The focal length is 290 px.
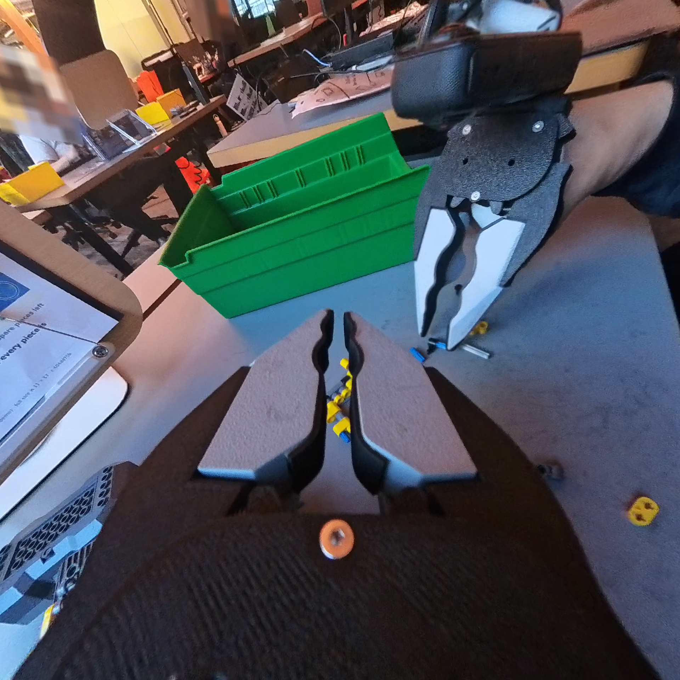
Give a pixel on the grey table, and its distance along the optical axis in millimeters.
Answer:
(570,368), 206 millimeters

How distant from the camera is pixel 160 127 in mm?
1727

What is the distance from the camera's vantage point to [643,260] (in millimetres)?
242

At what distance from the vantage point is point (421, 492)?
0.06 metres

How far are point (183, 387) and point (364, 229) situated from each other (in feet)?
0.85

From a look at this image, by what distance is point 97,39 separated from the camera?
1.29 m

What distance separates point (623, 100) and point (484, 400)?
0.21m

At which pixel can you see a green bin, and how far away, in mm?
(305,236), 287 mm

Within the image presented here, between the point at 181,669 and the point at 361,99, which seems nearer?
the point at 181,669

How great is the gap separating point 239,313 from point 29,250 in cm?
19.6

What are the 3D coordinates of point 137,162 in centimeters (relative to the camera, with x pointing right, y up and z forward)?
(-112.8, 98.6, 158.7)

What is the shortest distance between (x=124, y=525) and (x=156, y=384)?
32.7cm

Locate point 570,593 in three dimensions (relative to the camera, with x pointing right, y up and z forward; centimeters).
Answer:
(3.8, -4.2, 4.7)

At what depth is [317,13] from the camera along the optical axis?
9.668 ft

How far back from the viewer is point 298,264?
1.030 feet

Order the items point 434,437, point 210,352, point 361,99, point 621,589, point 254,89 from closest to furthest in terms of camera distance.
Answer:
point 434,437 < point 621,589 < point 210,352 < point 361,99 < point 254,89

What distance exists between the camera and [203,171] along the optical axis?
2703mm

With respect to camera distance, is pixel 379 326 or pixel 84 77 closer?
pixel 379 326

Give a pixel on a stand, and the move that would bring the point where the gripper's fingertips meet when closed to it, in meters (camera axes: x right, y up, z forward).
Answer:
(37,349), offset (-0.269, -0.024, 0.102)

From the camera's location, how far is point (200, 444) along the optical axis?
7.0 centimetres
